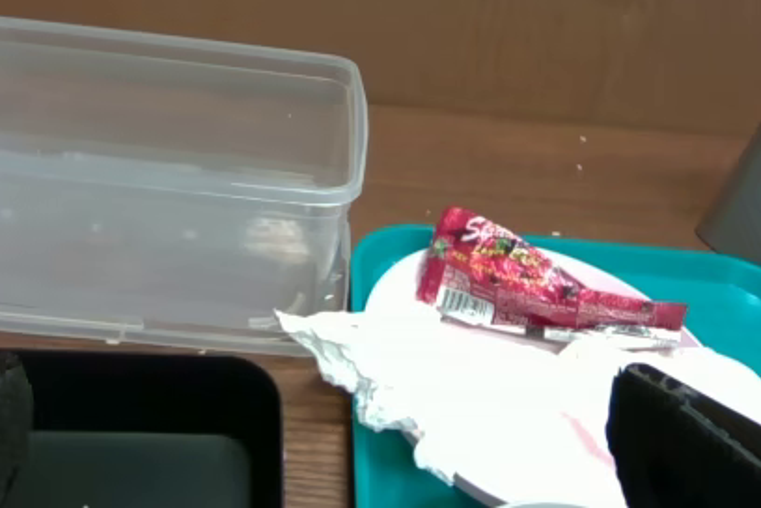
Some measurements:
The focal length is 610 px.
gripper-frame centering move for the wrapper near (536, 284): 12 cm right and 12 cm down.
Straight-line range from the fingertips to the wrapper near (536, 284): 26 cm.
